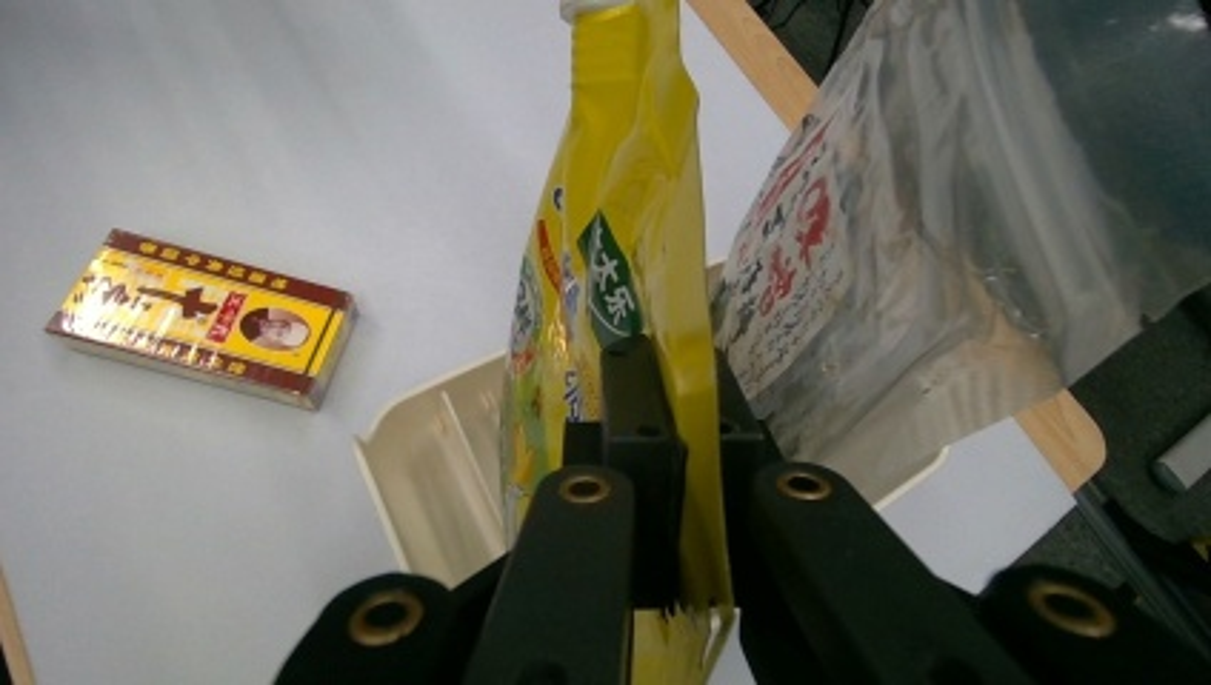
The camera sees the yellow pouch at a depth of 0.118 metres.
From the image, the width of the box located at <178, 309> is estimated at 0.061 metres.
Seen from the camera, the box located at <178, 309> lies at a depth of 0.300 metres.
